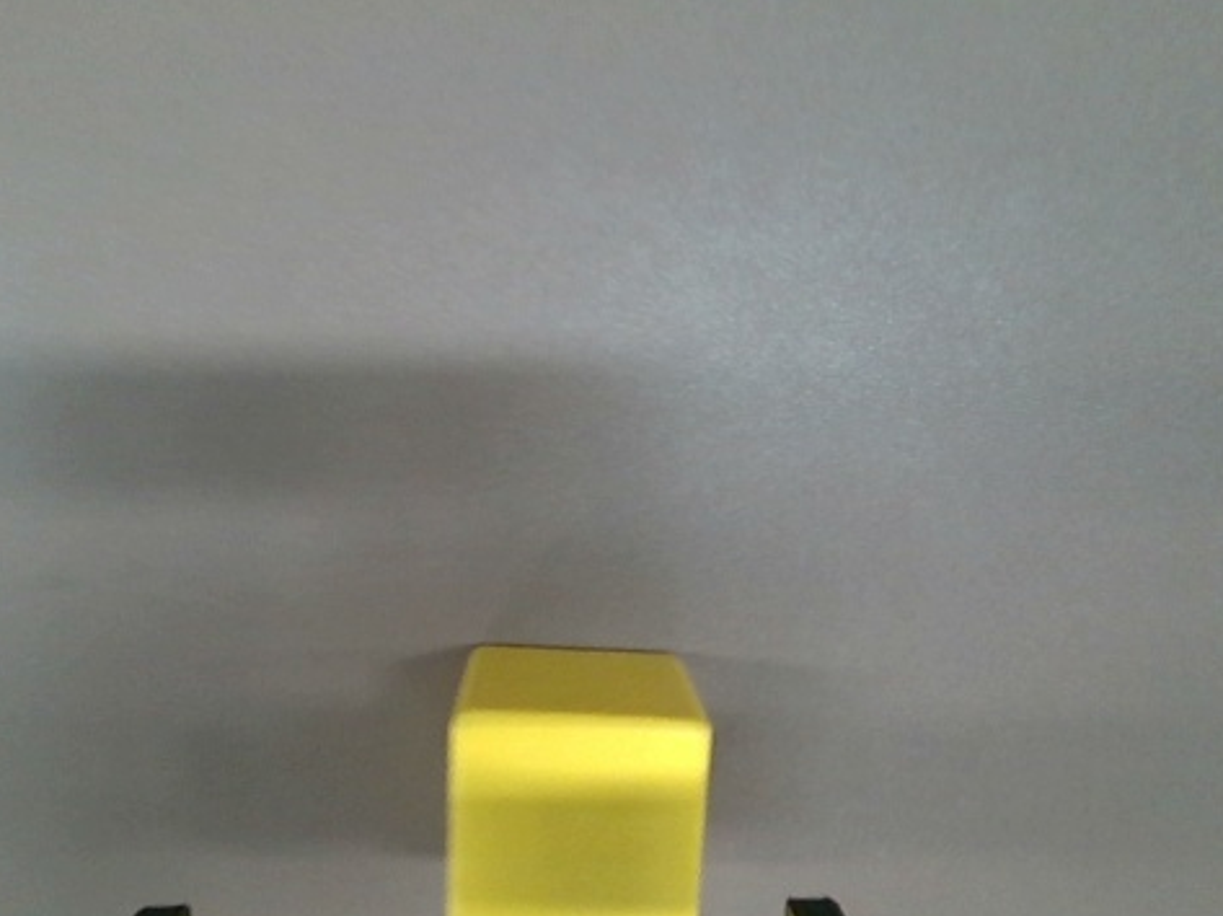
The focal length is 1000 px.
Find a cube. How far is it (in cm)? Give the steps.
Location: (580, 800)
Edge pixels: (445, 795), (706, 809)
Size in pixels = sqrt((706 - 445)^2 + (809 - 795)^2) = 261 px
Real size ≈ 5.0 cm
Distance = focal length * real size / size in pixels = 1000 * 5.0 / 261 = 19.2 cm
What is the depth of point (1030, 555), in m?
0.23
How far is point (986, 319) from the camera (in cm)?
22.2
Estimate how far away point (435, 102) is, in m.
0.21
